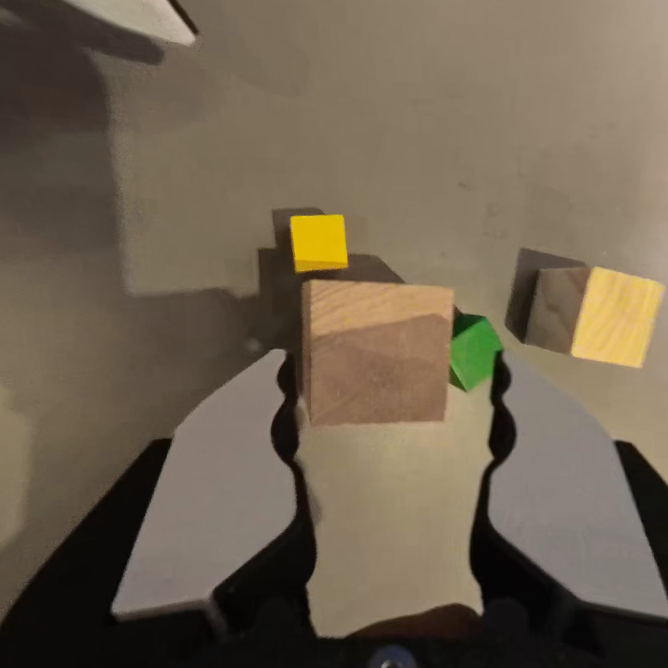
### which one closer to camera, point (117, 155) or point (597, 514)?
Point (597, 514).

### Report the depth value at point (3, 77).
174 mm.

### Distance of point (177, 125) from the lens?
181 mm.

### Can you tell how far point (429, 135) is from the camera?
191 mm.

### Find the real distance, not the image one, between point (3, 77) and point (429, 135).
153 mm.

